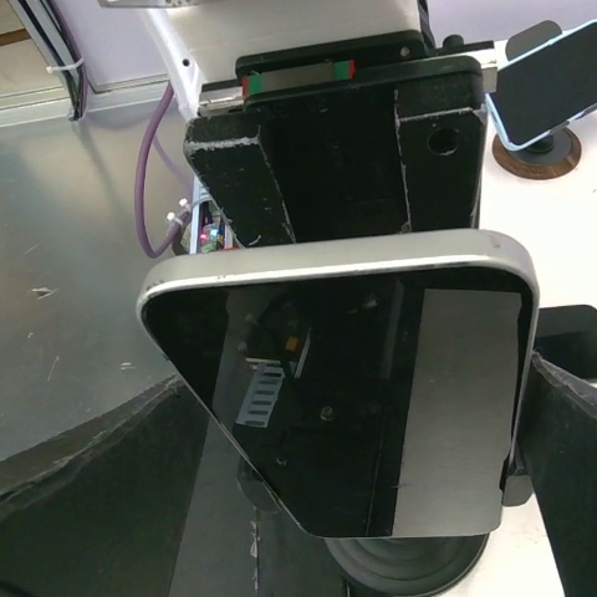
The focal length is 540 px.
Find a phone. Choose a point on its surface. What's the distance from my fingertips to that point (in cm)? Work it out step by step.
Where the fingertips would meet: pixel (358, 367), depth ≈ 14.9 cm
Phone: pixel (562, 77), depth ≈ 50.5 cm
Forward = object depth − fingertip depth = 50.5 − 14.9 = 35.6 cm
Right of the fingertips ≈ 19.0 cm
Down from the fingertips ≈ -23.1 cm
Straight-line distance = √(forward² + right² + down²) = √(35.6² + 19.0² + (-23.1)²) = 46.5 cm
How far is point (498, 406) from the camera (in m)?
0.119
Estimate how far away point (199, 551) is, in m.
0.377
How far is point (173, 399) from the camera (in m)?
0.119
